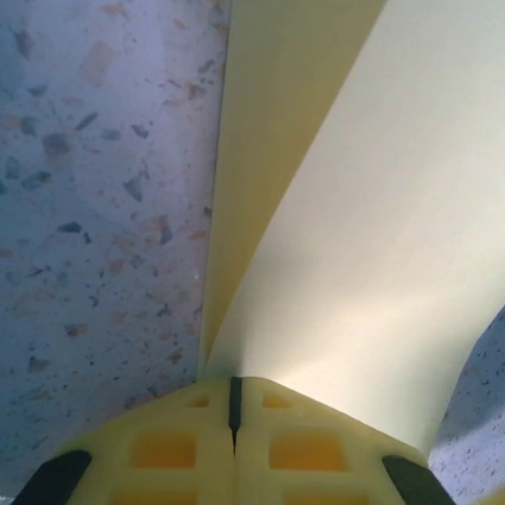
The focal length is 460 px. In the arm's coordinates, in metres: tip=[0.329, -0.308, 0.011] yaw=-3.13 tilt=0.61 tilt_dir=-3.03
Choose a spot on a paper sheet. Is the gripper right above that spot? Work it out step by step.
Paper sheet: pixel (460, 147)
Going straight down, the gripper lands at: (230, 395)
Error right in the picture ≈ 0.063 m
Error up in the picture ≈ 0.043 m
Picture right, in the arm's axes = (cos(yaw), sin(yaw)) = (cos(-3.13), sin(-3.13)) = (-1.000, -0.012)
Picture up, in the arm's axes = (-sin(yaw), cos(yaw)) = (0.012, -1.000)
Move = error right × picture right + error up × picture up = 0.063 × (-1.000, -0.012) + 0.043 × (0.012, -1.000) = (-0.062, -0.044) m
New position = tip + move = (0.329, -0.308) + (-0.062, -0.044) = (0.267, -0.352) m
Distance to move = √((-0.062)² + (-0.044)²) = 0.076 m
Lined up (within 0.02 m)? 0.076 ≥ 0.02, so no
